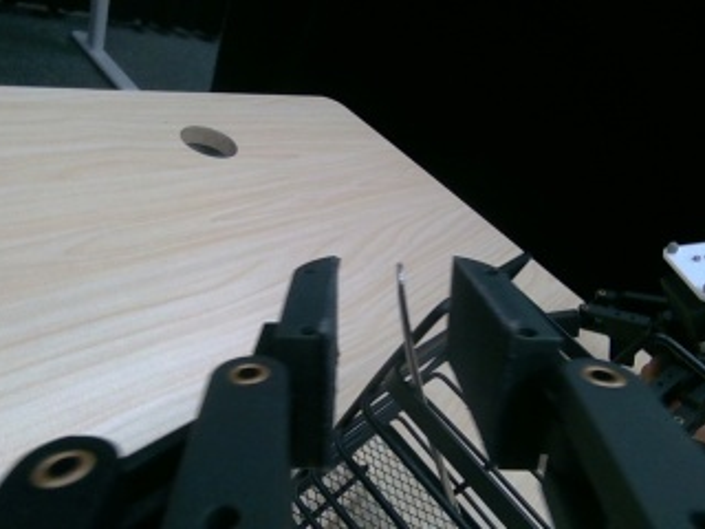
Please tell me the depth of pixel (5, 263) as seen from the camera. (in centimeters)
~24.6 centimeters
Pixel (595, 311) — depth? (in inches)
~14.1 inches
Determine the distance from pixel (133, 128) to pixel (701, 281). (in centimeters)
~41.5 centimeters
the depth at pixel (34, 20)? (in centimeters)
~187.7 centimeters
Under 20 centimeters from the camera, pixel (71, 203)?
no
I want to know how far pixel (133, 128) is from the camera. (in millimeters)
~384 millimeters
